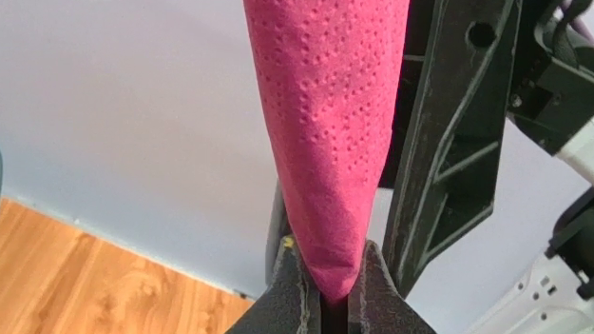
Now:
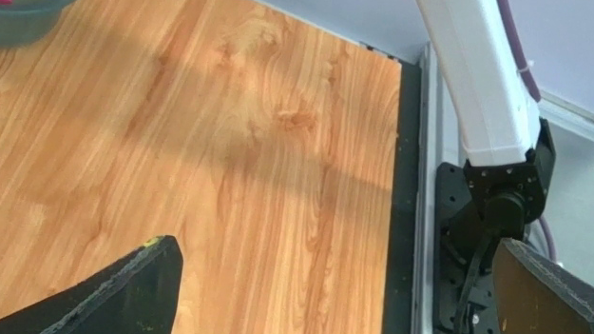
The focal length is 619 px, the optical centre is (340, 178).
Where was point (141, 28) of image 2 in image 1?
[21, 283]
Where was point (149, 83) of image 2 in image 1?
out of view
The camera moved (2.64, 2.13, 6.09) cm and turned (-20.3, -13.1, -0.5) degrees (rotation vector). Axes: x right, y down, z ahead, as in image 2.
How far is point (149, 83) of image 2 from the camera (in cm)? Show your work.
In image 1: out of view, so can't triangulate
Estimated depth ~ 58.6 cm
